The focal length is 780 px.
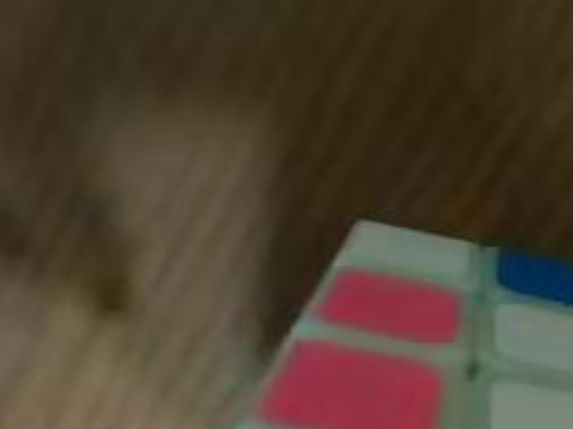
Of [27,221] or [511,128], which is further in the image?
[27,221]

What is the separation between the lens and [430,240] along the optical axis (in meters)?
0.109

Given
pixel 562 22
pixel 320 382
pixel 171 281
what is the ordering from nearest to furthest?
1. pixel 320 382
2. pixel 562 22
3. pixel 171 281

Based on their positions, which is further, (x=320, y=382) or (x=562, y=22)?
(x=562, y=22)

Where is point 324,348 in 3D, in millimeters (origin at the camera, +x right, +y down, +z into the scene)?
(4, 13, 77)

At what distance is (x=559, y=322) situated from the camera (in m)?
0.089

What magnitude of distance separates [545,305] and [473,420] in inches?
1.24

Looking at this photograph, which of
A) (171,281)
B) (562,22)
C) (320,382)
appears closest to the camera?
(320,382)

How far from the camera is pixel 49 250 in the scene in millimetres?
127

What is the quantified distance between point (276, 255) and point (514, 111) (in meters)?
0.041

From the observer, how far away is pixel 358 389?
0.070 meters

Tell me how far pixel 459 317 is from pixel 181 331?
0.054 metres

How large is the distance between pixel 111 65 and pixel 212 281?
0.111 feet

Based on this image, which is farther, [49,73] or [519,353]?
[49,73]

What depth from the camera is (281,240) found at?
0.118 meters

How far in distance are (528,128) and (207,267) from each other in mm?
52

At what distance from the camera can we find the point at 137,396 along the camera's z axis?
0.132 meters

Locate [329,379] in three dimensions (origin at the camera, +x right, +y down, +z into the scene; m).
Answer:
(0.004, 0.015, 0.071)

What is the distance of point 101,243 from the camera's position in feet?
0.409

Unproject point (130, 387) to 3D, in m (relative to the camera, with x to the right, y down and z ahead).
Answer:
(-0.024, 0.028, 0.132)

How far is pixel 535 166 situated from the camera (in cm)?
10.5

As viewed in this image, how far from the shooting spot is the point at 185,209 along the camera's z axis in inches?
4.72
